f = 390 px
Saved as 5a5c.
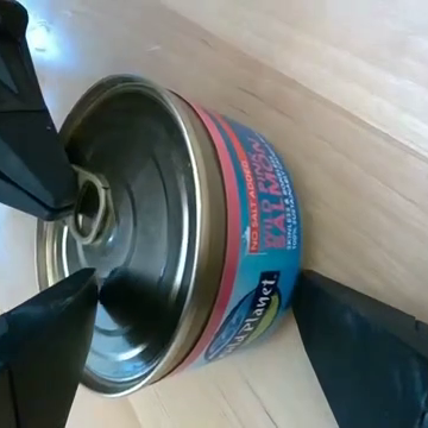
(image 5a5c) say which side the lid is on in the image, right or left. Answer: left
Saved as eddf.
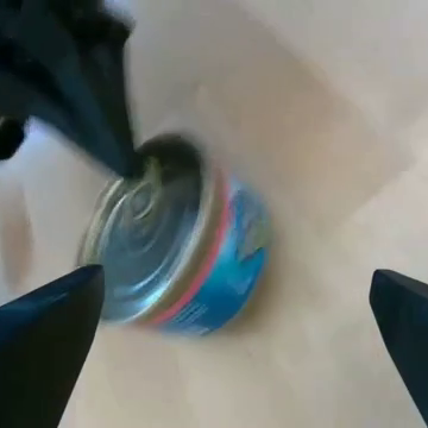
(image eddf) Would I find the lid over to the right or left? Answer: left
